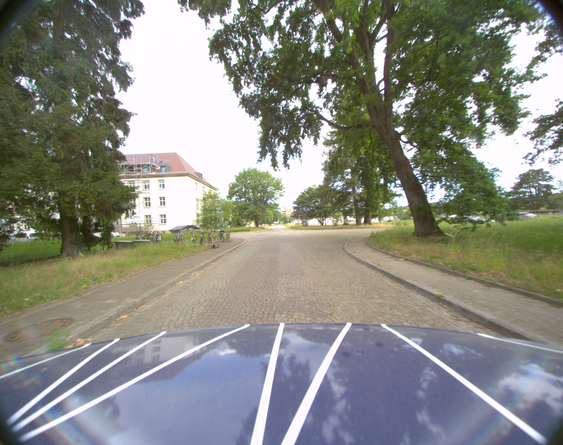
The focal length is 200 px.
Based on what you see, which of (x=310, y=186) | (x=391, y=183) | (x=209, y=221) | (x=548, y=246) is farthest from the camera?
(x=310, y=186)

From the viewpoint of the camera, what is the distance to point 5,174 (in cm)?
598

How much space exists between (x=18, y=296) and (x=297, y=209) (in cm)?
5450

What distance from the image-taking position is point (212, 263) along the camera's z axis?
900 cm

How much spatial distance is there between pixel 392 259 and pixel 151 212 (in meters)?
43.8

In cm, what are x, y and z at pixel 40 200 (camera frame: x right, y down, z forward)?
(-812, -81, 662)

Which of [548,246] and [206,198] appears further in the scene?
[206,198]

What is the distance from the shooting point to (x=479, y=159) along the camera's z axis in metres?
9.92

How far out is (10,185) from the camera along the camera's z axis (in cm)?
583

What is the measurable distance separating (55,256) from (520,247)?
22.8 m

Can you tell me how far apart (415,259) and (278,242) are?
10610 millimetres

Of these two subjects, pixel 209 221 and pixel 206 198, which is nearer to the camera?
pixel 209 221

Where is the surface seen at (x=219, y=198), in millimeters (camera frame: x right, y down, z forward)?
(-12715, -5382, 39845)

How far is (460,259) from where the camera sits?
6881 millimetres

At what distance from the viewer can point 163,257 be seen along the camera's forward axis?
9.32m

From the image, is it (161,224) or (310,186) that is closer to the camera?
(161,224)

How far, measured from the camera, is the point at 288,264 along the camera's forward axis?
7.82 metres

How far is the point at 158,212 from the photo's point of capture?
39274mm

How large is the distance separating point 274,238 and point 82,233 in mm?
13618

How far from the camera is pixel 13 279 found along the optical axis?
5.04 meters

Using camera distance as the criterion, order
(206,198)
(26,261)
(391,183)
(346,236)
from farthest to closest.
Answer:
(206,198) → (346,236) → (391,183) → (26,261)

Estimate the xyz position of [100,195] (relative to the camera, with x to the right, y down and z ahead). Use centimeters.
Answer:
(-763, -121, 829)

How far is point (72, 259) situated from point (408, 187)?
1819cm
